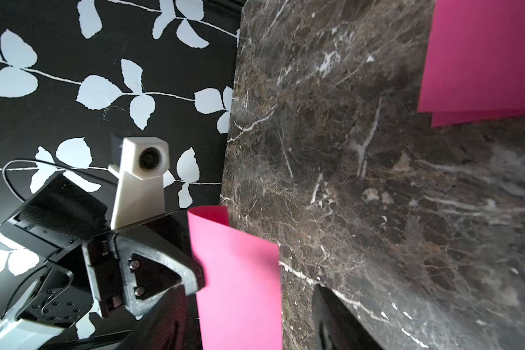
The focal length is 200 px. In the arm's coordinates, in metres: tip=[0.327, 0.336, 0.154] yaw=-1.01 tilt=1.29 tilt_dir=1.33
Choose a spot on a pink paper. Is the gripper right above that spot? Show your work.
Pink paper: at (481, 70)
Spot straight below the gripper: (272, 292)
Offset right in the image: about 0.059 m
Offset up in the image: about 0.119 m
Image right, in the arm's axes = (cos(yaw), sin(yaw)) = (cos(-1.01), sin(-1.01)) = (0.532, -0.847)
Image up, in the arm's axes = (-sin(yaw), cos(yaw)) = (0.847, 0.532)
Move = offset right * image right + offset up * image up = 0.059 * (0.532, -0.847) + 0.119 * (0.847, 0.532) = (0.132, 0.013) m
Goal = tip + move = (0.327, 0.336) + (0.132, 0.013) = (0.459, 0.349) m
Distance to move = sqrt(0.132^2 + 0.013^2) = 0.133 m
Lined up (within 0.02 m)? 0.133 >= 0.02, so no
